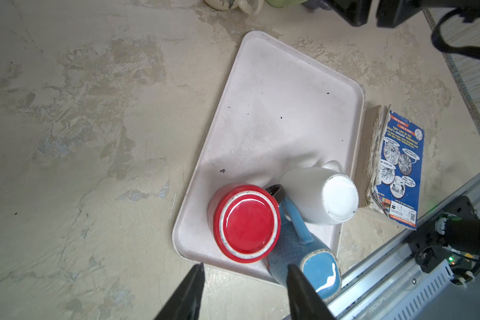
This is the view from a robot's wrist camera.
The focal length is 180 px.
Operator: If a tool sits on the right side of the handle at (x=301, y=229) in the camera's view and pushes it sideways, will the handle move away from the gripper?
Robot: no
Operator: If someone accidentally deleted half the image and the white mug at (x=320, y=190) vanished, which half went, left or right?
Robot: right
